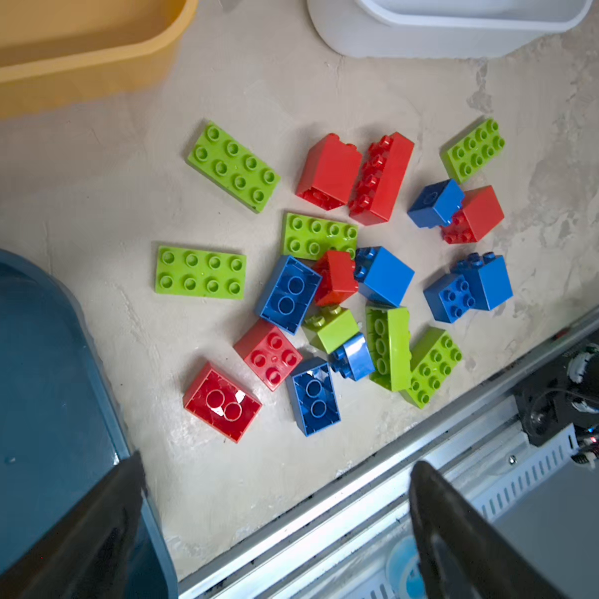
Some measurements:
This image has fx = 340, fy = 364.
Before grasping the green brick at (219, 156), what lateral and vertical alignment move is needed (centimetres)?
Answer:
4.3 cm to the left / 6.0 cm up
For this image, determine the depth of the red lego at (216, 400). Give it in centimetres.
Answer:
24.3 cm
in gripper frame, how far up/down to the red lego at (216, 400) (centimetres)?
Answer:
8.8 cm down
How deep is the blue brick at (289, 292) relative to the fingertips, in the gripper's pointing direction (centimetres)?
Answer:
16.3 cm
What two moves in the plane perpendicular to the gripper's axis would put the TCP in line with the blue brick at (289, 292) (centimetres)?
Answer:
0.7 cm to the right / 2.7 cm down
